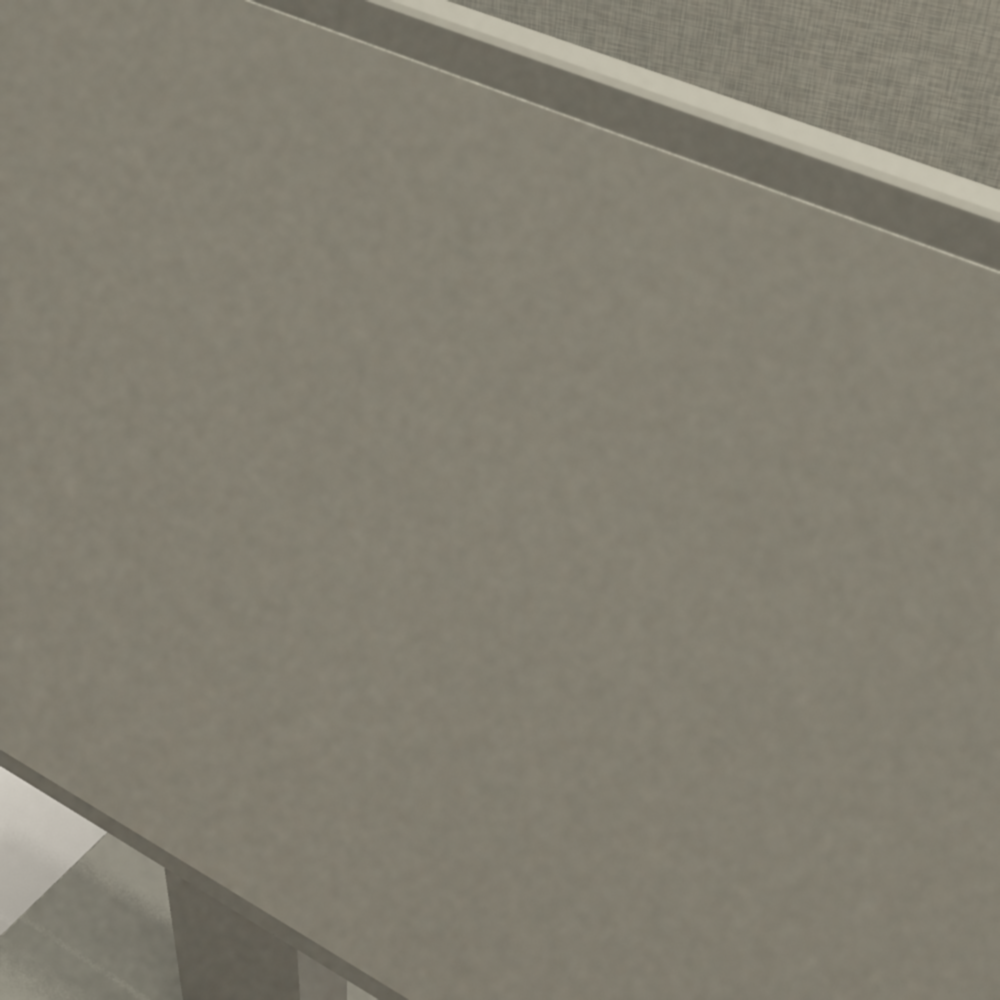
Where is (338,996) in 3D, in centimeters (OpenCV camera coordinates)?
(-5.6, 17.1, 59.7)

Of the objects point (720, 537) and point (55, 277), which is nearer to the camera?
point (720, 537)

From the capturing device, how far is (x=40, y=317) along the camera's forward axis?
1.353ft

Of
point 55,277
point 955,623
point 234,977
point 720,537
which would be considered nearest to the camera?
point 955,623

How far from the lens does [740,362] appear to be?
0.987 feet

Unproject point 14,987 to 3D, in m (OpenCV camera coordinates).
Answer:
(-0.179, 0.180, 0.639)

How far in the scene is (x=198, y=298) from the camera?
37.5 cm

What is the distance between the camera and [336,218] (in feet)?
1.106

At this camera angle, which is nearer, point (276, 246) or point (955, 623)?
point (955, 623)

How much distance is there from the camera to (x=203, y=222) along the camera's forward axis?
0.360m

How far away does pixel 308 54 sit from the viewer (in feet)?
1.040

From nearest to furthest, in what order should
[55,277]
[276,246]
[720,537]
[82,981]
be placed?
[720,537] → [276,246] → [55,277] → [82,981]

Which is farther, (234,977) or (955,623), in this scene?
(234,977)

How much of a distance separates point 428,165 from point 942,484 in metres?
0.108

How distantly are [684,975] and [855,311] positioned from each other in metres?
0.198

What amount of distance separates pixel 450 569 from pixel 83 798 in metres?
0.224

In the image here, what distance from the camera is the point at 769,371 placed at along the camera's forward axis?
29.8cm

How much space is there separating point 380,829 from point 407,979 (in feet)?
0.208

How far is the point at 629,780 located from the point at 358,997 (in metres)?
0.296

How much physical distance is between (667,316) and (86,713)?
0.909ft

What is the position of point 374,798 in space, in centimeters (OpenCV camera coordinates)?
(-3.3, 7.8, 45.0)

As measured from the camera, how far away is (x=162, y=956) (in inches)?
25.64

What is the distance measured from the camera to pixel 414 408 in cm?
35.6
